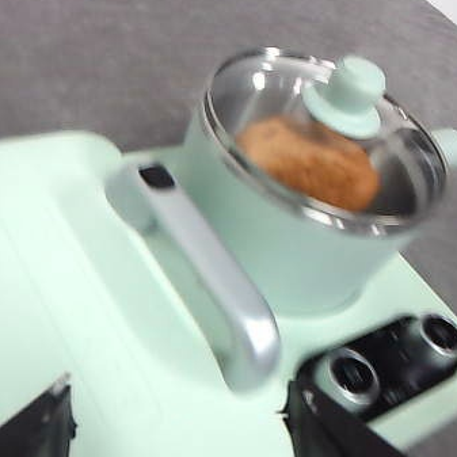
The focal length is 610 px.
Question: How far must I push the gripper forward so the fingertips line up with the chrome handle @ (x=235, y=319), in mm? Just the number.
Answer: 141

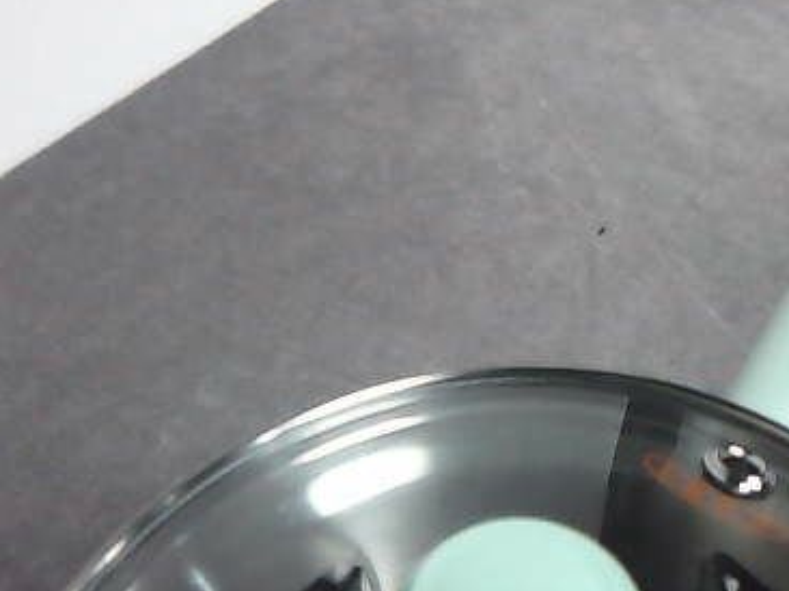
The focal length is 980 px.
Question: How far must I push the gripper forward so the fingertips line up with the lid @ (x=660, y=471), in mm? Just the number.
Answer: 62

